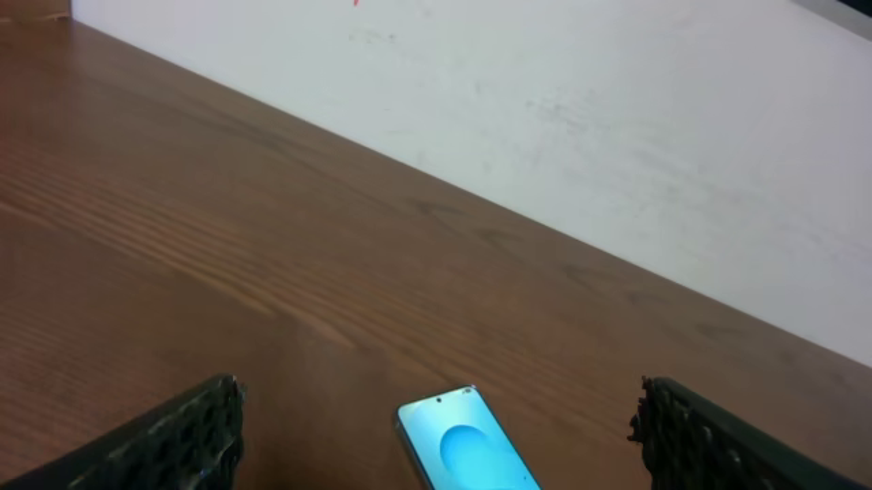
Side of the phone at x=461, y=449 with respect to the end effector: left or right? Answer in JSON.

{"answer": "right"}

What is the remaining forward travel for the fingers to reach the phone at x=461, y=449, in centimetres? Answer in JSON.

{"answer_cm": 12.0}

